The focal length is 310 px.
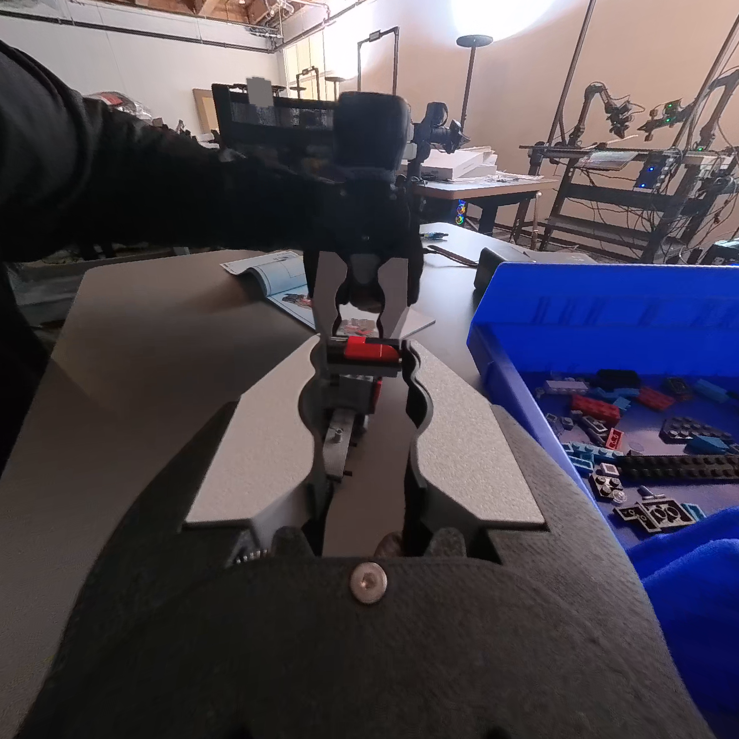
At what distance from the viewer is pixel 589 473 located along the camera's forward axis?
209 mm

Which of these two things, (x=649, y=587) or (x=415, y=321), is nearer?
(x=649, y=587)

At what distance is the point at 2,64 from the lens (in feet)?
0.736

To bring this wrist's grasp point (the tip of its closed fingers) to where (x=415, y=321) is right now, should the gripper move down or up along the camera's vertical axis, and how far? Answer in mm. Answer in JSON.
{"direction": "up", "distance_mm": 43}

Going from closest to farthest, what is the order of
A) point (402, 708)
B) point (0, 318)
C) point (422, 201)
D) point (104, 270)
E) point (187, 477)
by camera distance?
point (402, 708), point (187, 477), point (0, 318), point (104, 270), point (422, 201)

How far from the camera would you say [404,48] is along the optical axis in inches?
167.61

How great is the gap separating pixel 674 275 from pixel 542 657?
1.071 feet

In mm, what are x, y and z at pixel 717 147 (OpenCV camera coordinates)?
(2575, -1644, 2294)

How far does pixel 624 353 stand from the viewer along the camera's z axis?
288 millimetres

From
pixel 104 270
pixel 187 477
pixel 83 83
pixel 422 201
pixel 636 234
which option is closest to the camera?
pixel 187 477

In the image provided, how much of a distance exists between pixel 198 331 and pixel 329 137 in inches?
32.97

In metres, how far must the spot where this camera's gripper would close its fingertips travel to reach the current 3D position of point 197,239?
0.258

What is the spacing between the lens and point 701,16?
231.3 cm

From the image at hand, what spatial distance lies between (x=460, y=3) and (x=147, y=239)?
17.944ft

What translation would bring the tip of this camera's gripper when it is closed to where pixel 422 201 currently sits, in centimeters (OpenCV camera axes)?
(22.0, -68.2, 113.6)

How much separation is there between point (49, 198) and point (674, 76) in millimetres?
4165

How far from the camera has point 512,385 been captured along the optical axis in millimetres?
207

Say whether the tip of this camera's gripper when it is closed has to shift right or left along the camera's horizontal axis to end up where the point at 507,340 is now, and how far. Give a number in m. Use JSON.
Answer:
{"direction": "right", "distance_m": 0.129}

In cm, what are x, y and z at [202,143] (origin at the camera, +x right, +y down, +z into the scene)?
(-178.5, -240.9, 330.9)

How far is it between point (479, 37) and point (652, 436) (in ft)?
15.937

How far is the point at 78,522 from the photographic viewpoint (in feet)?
0.598

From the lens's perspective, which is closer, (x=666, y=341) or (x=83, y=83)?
(x=666, y=341)

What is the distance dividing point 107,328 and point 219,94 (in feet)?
2.442

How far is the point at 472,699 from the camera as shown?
40 millimetres

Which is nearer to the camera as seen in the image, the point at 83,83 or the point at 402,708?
the point at 402,708

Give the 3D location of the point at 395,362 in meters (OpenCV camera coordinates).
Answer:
(0.012, -0.003, 0.137)

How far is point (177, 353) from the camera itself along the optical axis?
0.321 meters
